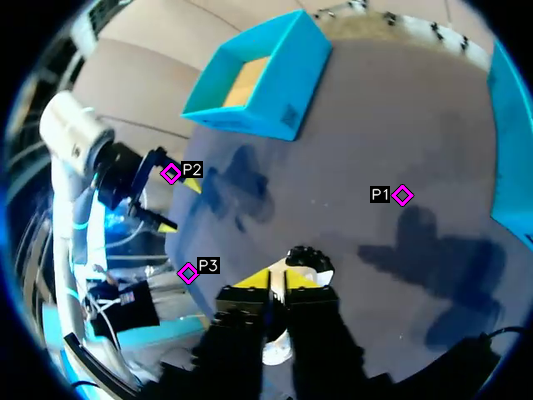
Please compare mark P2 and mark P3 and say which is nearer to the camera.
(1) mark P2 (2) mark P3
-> 1
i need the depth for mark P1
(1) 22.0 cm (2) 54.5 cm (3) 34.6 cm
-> 1
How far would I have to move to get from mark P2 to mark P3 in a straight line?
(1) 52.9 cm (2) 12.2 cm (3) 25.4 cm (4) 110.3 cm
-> 1
